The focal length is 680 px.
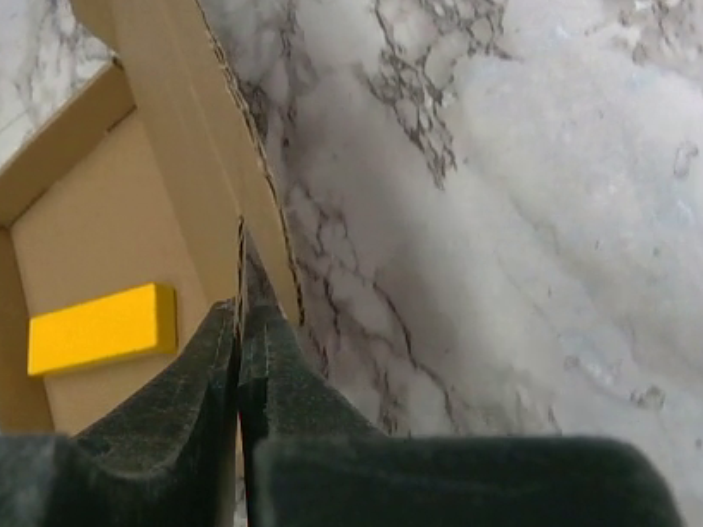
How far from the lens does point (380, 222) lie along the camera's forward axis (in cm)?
27.8

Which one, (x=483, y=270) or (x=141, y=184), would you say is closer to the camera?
(x=483, y=270)

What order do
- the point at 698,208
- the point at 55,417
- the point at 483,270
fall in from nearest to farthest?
the point at 698,208
the point at 483,270
the point at 55,417

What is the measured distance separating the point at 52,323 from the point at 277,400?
25.8cm

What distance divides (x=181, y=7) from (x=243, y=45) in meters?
0.156

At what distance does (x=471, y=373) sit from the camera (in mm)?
250

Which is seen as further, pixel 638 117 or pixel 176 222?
pixel 176 222

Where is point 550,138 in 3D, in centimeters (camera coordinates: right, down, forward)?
(7.3, -4.6, 25.6)

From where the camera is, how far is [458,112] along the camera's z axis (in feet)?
0.897

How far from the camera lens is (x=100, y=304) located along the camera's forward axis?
30.1 cm

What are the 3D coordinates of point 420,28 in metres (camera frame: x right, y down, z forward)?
(0.029, -0.100, 0.288)

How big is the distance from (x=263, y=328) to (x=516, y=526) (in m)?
0.094

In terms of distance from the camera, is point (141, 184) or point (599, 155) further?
point (141, 184)

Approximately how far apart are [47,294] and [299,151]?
159 millimetres

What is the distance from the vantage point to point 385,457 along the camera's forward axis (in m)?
0.034

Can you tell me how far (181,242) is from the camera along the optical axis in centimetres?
30.7

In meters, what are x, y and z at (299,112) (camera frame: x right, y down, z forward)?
(-0.024, -0.069, 0.306)

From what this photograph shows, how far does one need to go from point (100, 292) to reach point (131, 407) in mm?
258

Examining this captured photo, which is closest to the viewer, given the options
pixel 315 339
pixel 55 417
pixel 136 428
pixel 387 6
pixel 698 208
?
pixel 136 428

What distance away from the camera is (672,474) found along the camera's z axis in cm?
21.9

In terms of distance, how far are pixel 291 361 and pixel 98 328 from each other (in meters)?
0.221

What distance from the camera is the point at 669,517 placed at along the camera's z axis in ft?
0.115

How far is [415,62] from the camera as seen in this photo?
0.939ft
